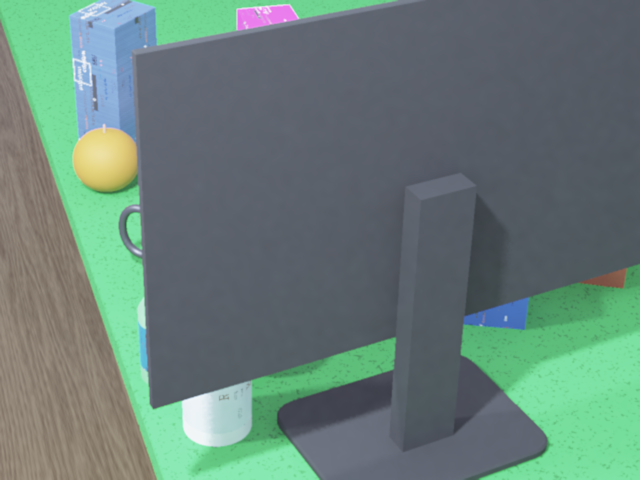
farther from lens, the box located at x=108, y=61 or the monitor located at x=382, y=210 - The box.
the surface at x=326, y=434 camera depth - 4 feet.
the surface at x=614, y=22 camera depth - 4 feet.
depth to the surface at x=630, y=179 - 4 feet.
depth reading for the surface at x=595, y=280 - 5 feet.
